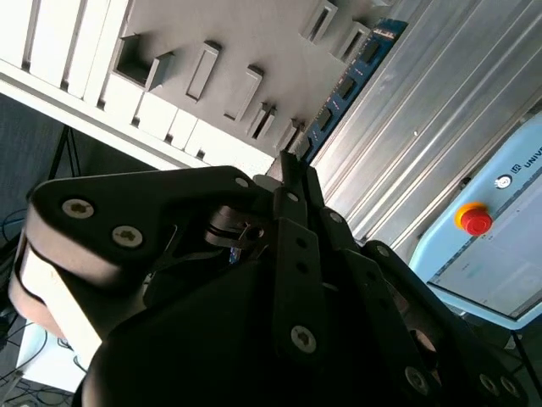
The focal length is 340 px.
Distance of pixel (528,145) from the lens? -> 33.6 centimeters
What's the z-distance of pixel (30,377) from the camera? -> 182.2 centimeters
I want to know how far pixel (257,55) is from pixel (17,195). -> 148.1 centimeters
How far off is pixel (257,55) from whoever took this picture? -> 32.6 centimeters
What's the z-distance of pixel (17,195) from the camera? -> 137.6 centimeters
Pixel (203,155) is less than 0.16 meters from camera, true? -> no
